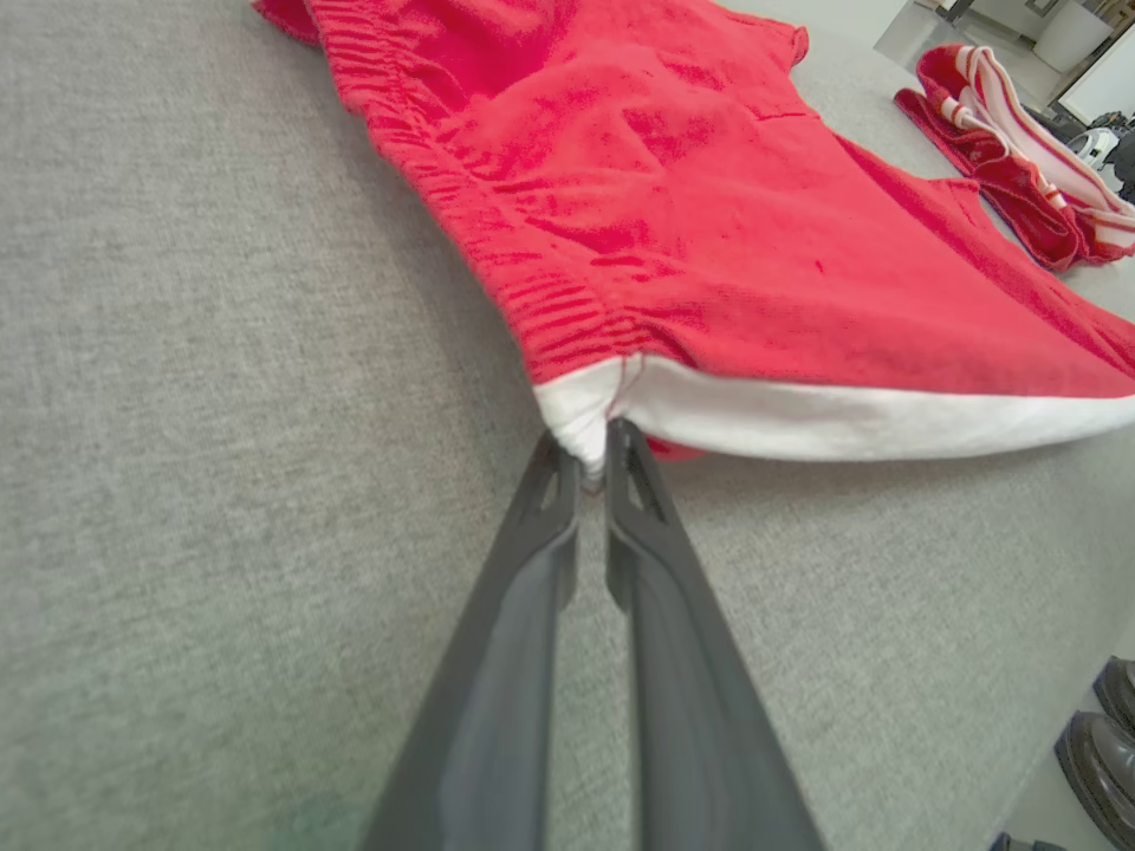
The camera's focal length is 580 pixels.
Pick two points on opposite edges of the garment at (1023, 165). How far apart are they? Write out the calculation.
True size ≈ 17.7 cm
Edges: (924, 56), (1110, 260)
Apparent size = √((1110 − 924)² + (260 − 56)²) = 276 px
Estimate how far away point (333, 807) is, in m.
0.09
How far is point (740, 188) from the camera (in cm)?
20.4
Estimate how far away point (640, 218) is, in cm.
16.3
